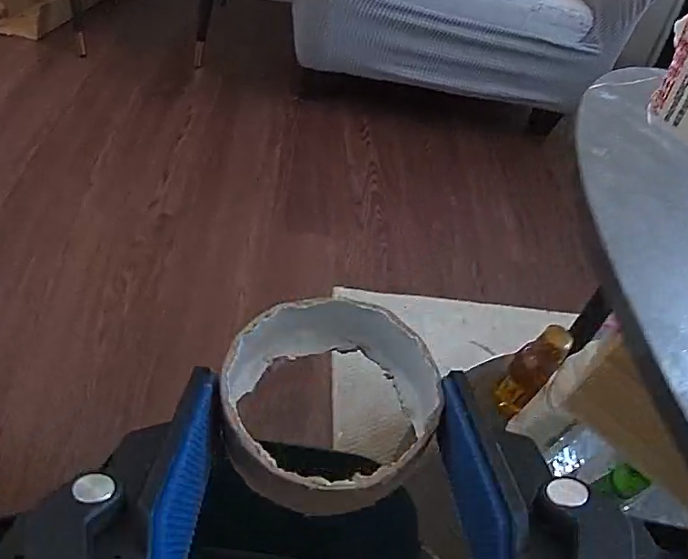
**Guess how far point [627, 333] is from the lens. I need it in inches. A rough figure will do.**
7in

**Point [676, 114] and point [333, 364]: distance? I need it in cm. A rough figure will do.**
65cm

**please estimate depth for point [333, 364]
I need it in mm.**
762mm

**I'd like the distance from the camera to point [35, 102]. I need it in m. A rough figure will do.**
1.02m

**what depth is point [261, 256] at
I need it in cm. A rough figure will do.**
87cm

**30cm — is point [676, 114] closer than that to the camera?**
Yes

